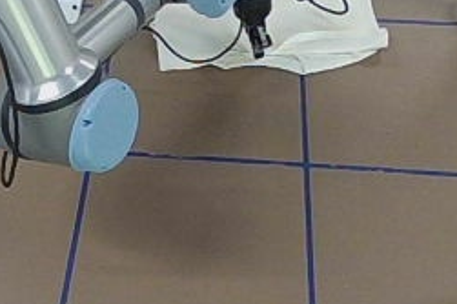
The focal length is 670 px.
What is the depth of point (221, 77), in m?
1.359
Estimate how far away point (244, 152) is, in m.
1.255
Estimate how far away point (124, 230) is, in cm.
115.6
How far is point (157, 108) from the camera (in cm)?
130.6
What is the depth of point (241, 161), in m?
1.241
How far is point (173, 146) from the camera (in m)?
1.260
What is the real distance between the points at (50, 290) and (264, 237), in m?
0.369
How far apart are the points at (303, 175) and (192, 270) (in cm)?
28.1
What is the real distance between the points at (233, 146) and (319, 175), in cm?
16.6
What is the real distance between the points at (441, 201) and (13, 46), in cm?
80.8
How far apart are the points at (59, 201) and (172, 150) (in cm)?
22.9
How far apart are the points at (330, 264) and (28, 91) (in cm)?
59.6
